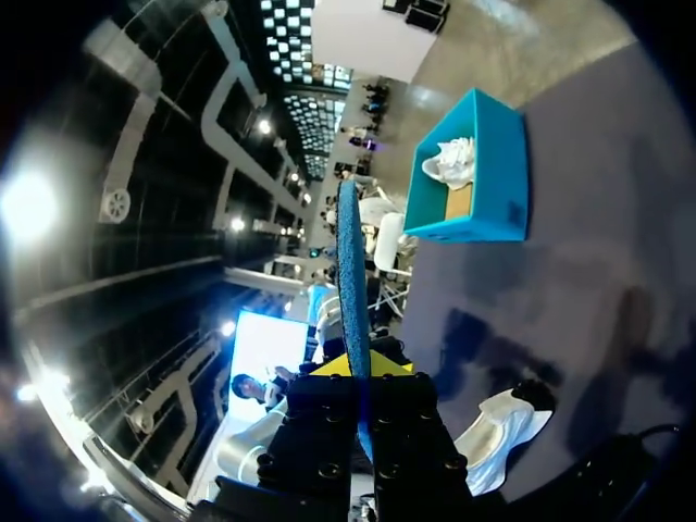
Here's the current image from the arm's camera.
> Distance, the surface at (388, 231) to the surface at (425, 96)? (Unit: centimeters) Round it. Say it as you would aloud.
Three hundred thirty-two centimetres
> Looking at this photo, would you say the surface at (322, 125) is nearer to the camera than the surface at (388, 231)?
No
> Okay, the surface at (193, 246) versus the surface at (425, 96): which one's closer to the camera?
The surface at (425, 96)
